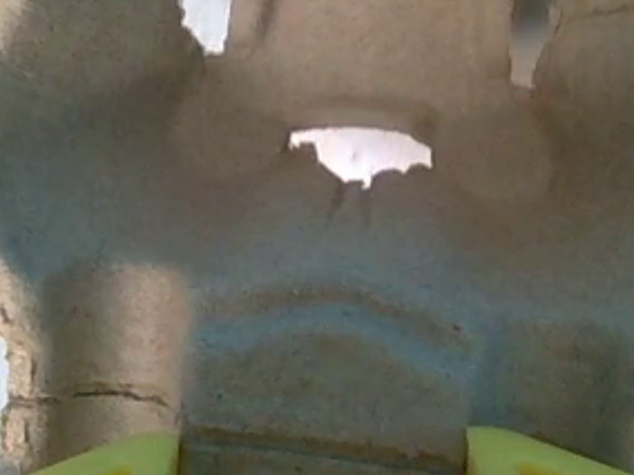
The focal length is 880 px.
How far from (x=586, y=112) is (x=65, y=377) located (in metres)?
0.068

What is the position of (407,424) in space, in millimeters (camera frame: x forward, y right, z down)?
(87, 9, 18)

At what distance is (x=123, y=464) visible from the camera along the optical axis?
84 mm

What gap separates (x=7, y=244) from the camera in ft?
0.303

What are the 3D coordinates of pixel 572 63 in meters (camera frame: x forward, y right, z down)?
(0.108, 0.032, -0.022)

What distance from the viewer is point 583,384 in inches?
3.57

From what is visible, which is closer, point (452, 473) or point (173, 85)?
point (452, 473)

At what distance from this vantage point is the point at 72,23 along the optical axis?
0.097m

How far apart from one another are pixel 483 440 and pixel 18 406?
1.92 inches

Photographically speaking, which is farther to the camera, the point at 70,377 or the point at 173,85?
the point at 173,85

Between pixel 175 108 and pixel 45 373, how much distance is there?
4.0 centimetres

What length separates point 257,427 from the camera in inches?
3.44

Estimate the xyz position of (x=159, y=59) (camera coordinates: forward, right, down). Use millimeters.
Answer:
(112, -20, -23)

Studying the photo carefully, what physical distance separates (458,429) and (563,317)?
0.016 m

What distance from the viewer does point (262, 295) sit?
8.8cm

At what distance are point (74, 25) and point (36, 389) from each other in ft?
0.132

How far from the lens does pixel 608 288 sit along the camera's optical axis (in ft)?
0.313

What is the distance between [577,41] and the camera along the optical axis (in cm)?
10.8

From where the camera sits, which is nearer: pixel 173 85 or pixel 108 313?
pixel 108 313

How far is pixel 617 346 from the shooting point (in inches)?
3.52

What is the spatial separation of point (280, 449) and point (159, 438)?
12mm
